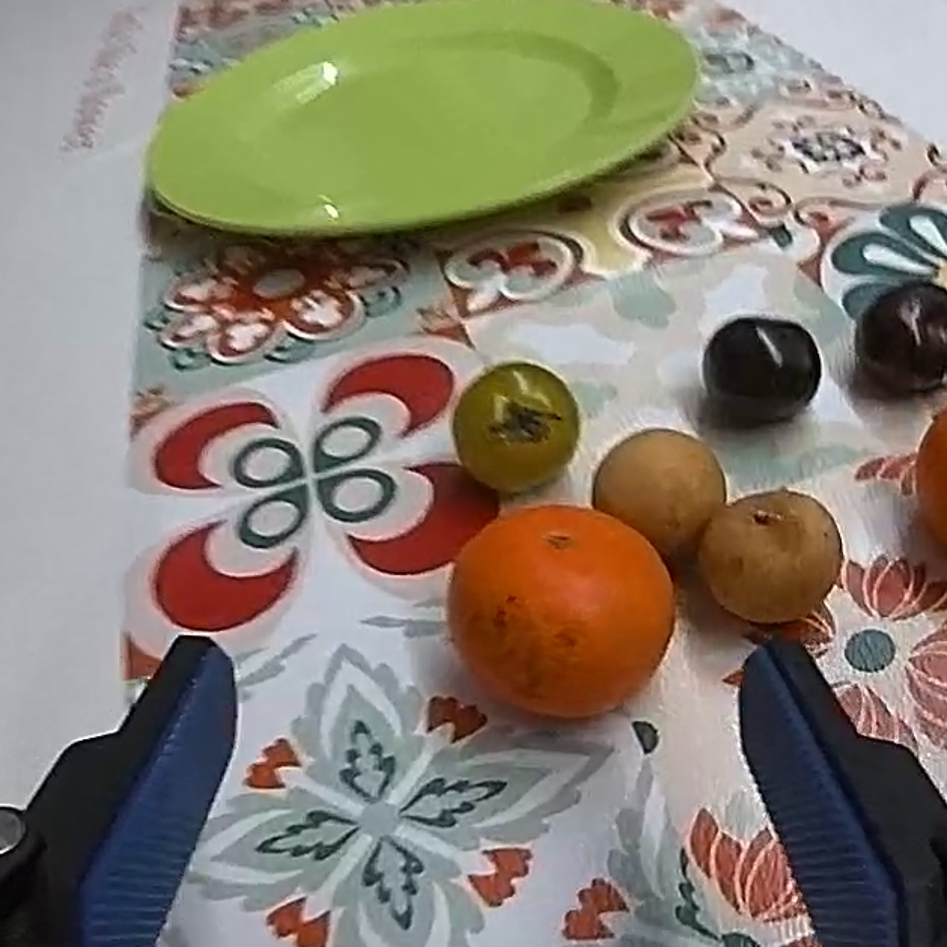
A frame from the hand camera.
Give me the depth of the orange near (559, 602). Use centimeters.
15.1 centimeters
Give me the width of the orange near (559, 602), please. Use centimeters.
3.9 centimeters
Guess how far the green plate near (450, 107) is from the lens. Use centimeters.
36.1 centimeters
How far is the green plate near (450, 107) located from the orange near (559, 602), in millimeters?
262 millimeters
